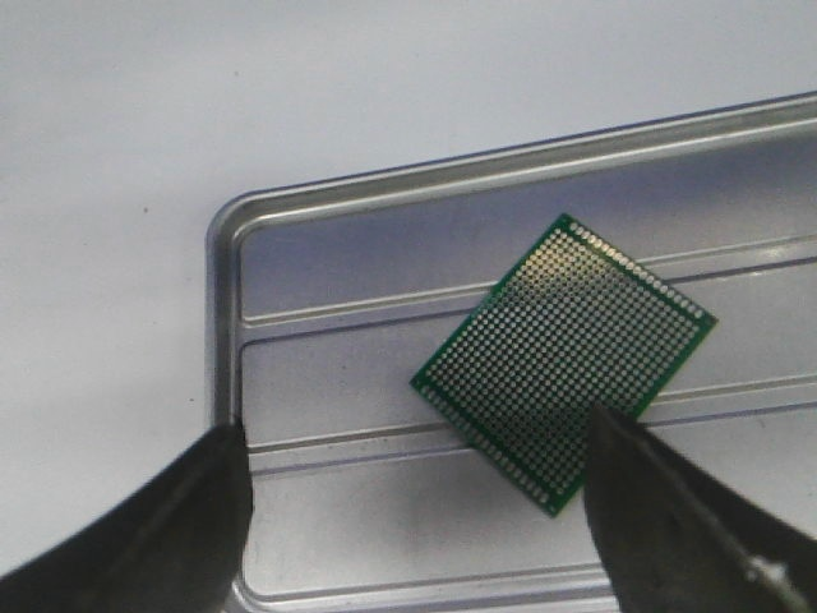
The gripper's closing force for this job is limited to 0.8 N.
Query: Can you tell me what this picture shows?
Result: A green board covered in a grid of small dots lies at an angle on a grey ridged tray, with two dark, blurry gripper fingers at the bottom of the view.
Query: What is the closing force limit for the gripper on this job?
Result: The closing force limit is 0.8 N.
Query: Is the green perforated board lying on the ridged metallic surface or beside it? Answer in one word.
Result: On
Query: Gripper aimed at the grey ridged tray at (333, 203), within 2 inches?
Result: Yes
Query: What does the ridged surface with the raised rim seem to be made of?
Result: It seems to be made of metal.
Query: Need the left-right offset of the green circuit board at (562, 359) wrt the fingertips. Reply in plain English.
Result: Seen from the wrist camera, the green circuit board at (562, 359) is offset from the fingertips by 1.9 inches right.
